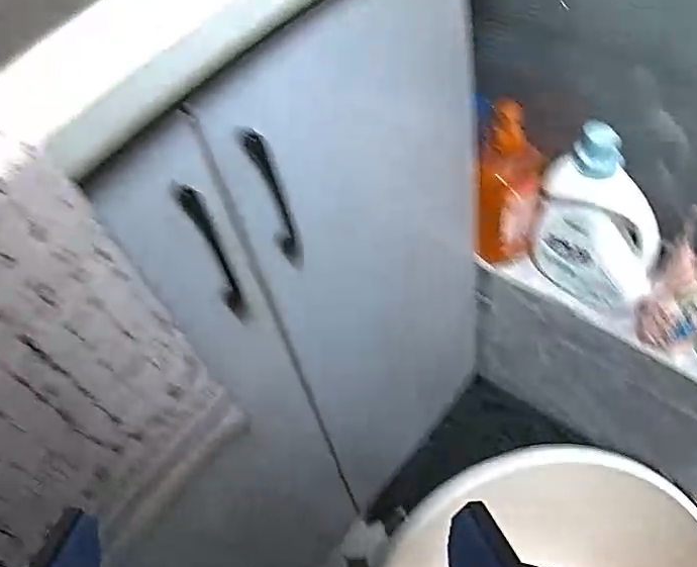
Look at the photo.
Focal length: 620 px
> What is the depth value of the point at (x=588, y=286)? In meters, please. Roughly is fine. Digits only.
0.79
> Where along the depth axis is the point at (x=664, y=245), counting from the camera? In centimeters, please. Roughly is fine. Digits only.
74
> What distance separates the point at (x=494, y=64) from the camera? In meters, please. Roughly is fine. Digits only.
0.78
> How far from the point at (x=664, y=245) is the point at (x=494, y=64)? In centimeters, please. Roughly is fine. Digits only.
32
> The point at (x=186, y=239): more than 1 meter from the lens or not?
nope
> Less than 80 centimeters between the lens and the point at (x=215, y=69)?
yep
